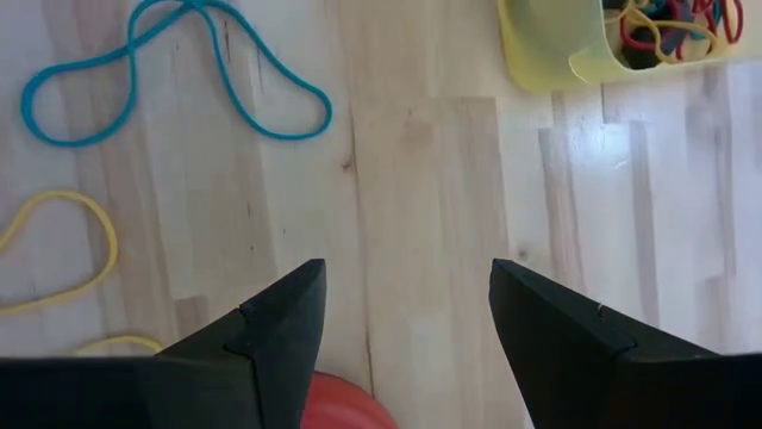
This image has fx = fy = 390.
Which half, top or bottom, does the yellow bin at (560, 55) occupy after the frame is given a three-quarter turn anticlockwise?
Bottom.
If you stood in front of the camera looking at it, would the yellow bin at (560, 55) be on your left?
Yes.
